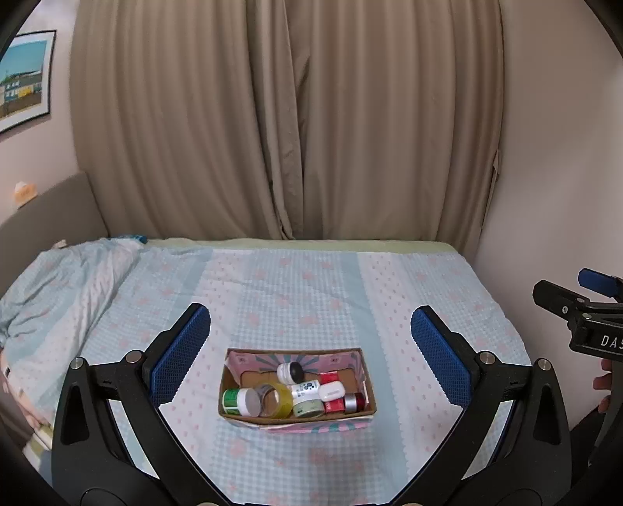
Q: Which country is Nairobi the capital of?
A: Nairobi is the capital of Kenya.
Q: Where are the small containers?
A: The small containers are in an open box on the bed.
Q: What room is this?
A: A bedroom
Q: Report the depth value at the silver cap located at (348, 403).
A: That's 41.3 cm.
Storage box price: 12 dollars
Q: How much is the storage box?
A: The storage box costs 12 dollars.
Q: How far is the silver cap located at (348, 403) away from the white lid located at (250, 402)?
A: Best guess: 20.1 cm.
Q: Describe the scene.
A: A gripper with blue pads reaches over a bed with pale patterned bedding, where an open box holds small bottles, jars and a roll of tape. Closed beige curtains hang behind the bed, and a framed picture is on the wall at the left.
